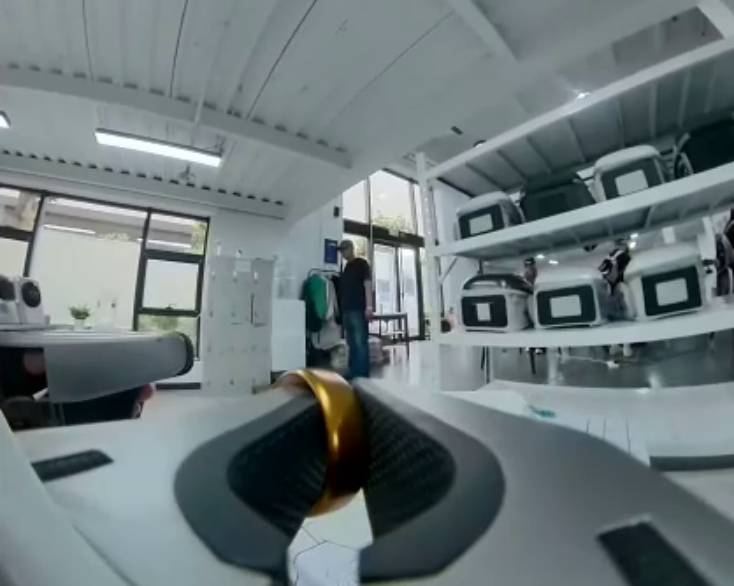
So how far away from us is the surface at (318, 195) in this picture? Give it in meters.
=> 3.24 metres
Depth reading at the surface at (527, 55)? Give it in meters.
=> 1.20 metres
Who's closer to the camera, the surface at (176, 48) or the surface at (215, 341)?
=> the surface at (176, 48)
